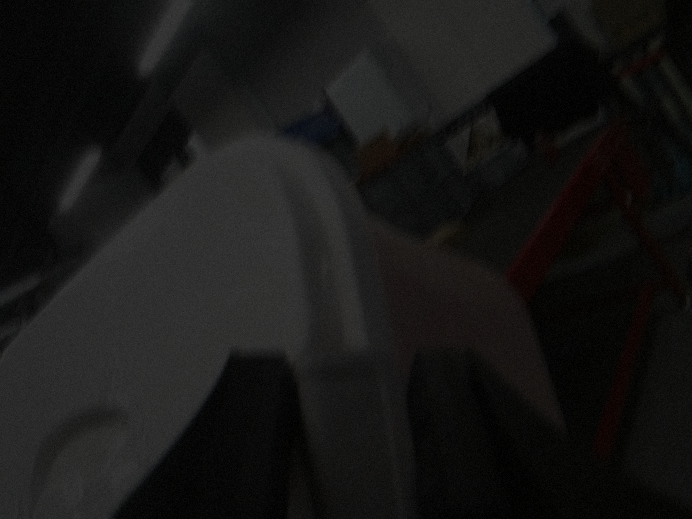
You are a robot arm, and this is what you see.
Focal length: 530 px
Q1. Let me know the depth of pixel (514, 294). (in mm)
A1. Pixel (514, 294) appears at a camera distance of 284 millimetres.

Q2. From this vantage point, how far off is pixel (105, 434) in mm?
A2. Along the camera's viewing axis, pixel (105, 434) is 175 millimetres out.

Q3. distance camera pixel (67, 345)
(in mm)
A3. The estimated depth of pixel (67, 345) from the camera is 198 millimetres.

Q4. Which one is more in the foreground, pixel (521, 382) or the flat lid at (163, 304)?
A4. For pixel (521, 382) versus the flat lid at (163, 304), closer to the camera is the flat lid at (163, 304).

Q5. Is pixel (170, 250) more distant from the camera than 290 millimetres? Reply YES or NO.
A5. NO.

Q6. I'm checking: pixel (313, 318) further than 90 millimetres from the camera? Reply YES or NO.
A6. YES.

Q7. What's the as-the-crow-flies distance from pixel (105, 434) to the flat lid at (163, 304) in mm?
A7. The distance from pixel (105, 434) to the flat lid at (163, 304) is 47 millimetres.

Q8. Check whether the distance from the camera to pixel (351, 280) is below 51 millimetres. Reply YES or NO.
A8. NO.

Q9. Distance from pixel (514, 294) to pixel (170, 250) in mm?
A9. The distance from pixel (170, 250) to pixel (514, 294) is 183 millimetres.

